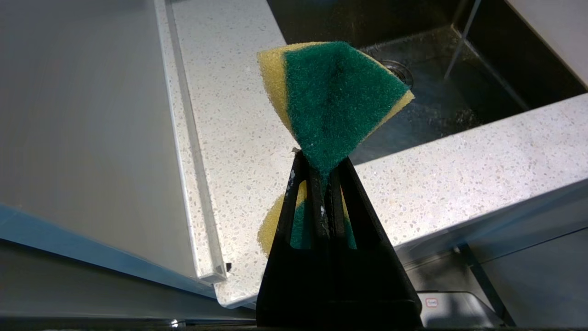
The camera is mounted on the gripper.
camera distance the surface at [192, 90] minus the surface at [468, 155] - 70 mm
real distance the surface at [67, 311] to the surface at [468, 87] - 702 mm
depth reading for the surface at [472, 215] - 310 mm
the surface at [221, 119] depth estimate - 385 mm
